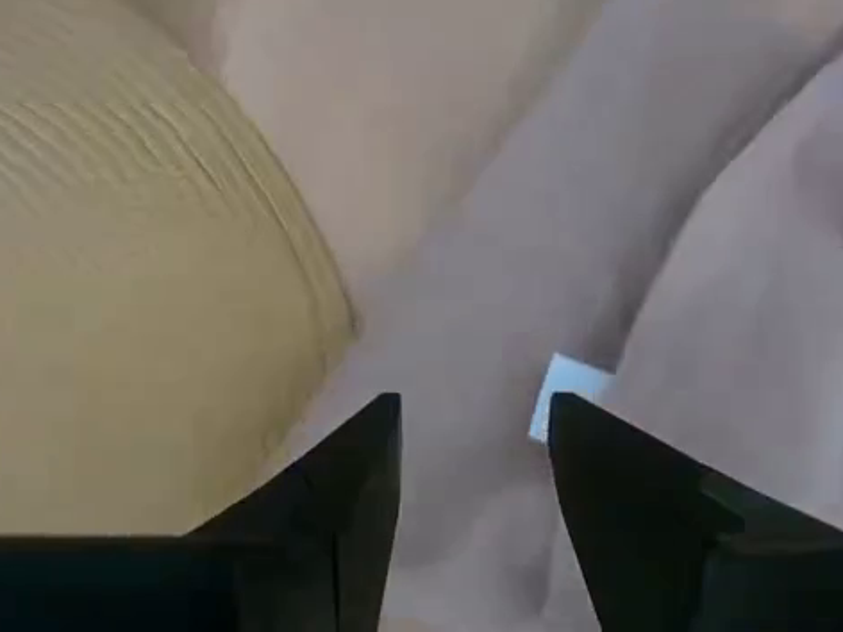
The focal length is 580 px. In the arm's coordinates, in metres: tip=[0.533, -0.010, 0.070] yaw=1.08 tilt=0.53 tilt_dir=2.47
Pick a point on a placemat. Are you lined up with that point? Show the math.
Placemat: at (61, 240)
Where the gripper would land: (434, 411)
Error right in the image: about -0.110 m
Error up in the image: about 0.049 m
Image right, in the arm's axes = (cos(yaw), sin(yaw)) = (cos(1.08), sin(1.08)) = (0.471, 0.882)
Image up, in the arm's axes = (-sin(yaw), cos(yaw)) = (-0.882, 0.471)
Move = error right * image right + error up * image up = -0.110 * (0.471, 0.882) + 0.049 * (-0.882, 0.471) = (-0.095, -0.074) m
Target = tip + move = (0.533, -0.010) + (-0.095, -0.074) = (0.438, -0.084) m
Distance to move = sqrt((-0.095)^2 + (-0.074)^2) = 0.120 m
Lined up (within 0.02 m)? 0.120 >= 0.02, so no
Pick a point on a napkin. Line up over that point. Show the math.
Napkin: at (702, 222)
Where the gripper would land: (434, 411)
Error right in the image: about 0.082 m
Error up in the image: about 0.057 m
Image right, in the arm's axes = (cos(yaw), sin(yaw)) = (cos(1.08), sin(1.08)) = (0.471, 0.882)
Image up, in the arm's axes = (-sin(yaw), cos(yaw)) = (-0.882, 0.471)
Move = error right * image right + error up * image up = 0.082 * (0.471, 0.882) + 0.057 * (-0.882, 0.471) = (-0.012, 0.099) m
Target = tip + move = (0.533, -0.010) + (-0.012, 0.099) = (0.521, 0.089) m
Distance to move = sqrt((-0.012)^2 + 0.099^2) = 0.100 m
Lined up already (within 0.02 m)? 0.100 >= 0.02, so no
